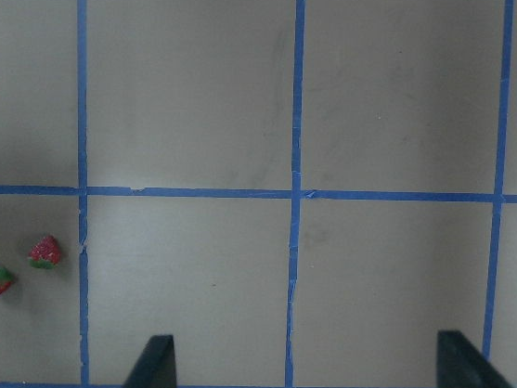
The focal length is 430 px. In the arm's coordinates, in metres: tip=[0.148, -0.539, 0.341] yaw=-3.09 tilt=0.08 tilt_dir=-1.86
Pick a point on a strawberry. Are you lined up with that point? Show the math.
Strawberry: pixel (45, 255)
Where the gripper would land: (276, 231)
Gap right in the image ≈ -0.256 m
Gap up in the image ≈ -0.017 m
Image right, in the arm's axes = (cos(yaw), sin(yaw)) = (cos(-3.09), sin(-3.09)) = (-0.999, -0.052)
Image up, in the arm's axes = (-sin(yaw), cos(yaw)) = (0.052, -0.999)
Move = gap right × image right + gap up × image up = -0.256 × (-0.999, -0.052) + (-0.017) × (0.052, -0.999) = (0.255, 0.030) m
Goal = tip + move = (0.148, -0.539) + (0.255, 0.030) = (0.403, -0.509) m
Length of the move = √(0.255² + 0.030²) = 0.257 m
Lined up (within 0.02 m)? 0.257 ≥ 0.02, so no
